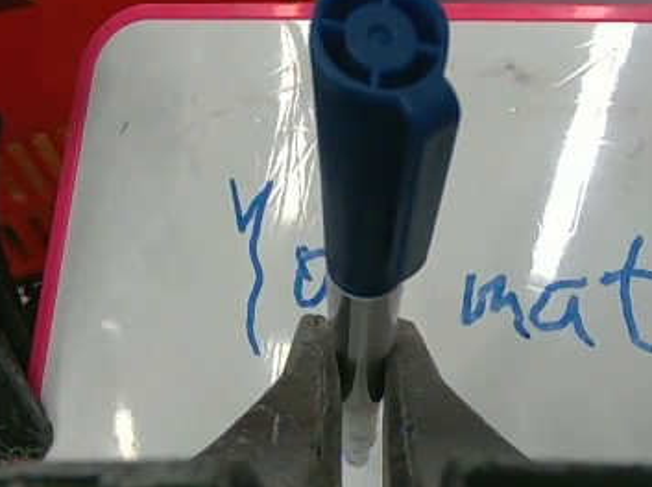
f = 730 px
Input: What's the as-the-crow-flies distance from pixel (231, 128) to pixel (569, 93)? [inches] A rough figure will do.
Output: 4
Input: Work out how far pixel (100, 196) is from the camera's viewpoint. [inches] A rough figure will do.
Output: 10
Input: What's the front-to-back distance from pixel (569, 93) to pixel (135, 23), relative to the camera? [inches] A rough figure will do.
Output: 2
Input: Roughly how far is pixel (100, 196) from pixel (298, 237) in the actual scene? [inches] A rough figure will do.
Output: 3
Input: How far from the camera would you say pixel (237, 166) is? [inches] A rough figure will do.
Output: 10
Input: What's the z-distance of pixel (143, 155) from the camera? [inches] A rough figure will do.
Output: 10
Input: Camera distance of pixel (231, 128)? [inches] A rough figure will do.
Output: 10
